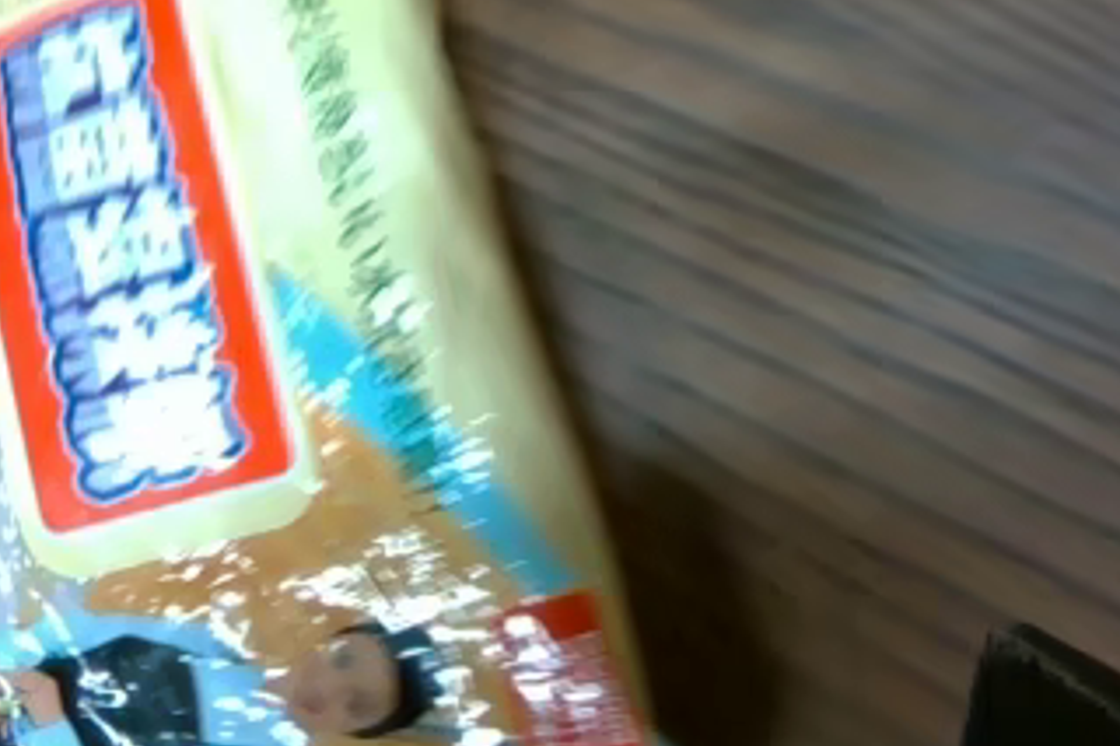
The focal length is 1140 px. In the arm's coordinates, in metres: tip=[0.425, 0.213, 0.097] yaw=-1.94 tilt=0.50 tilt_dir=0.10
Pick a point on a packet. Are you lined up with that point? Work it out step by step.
Packet: at (250, 611)
Spot straight below the gripper: (547, 512)
Error right in the picture ≈ -0.046 m
Error up in the picture ≈ -0.018 m
Picture right, in the arm's axes = (cos(yaw), sin(yaw)) = (cos(-1.94), sin(-1.94)) = (-0.361, -0.933)
Picture up, in the arm's axes = (-sin(yaw), cos(yaw)) = (0.933, -0.361)
Move = error right * picture right + error up * picture up = -0.046 * (-0.361, -0.933) + (-0.018) * (0.933, -0.361) = (0.000, 0.049) m
New position = tip + move = (0.425, 0.213) + (0.000, 0.049) = (0.425, 0.262) m
Length of the move = sqrt(0.000^2 + 0.049^2) = 0.049 m
Lined up (within 0.02 m)? 0.049 >= 0.02, so no
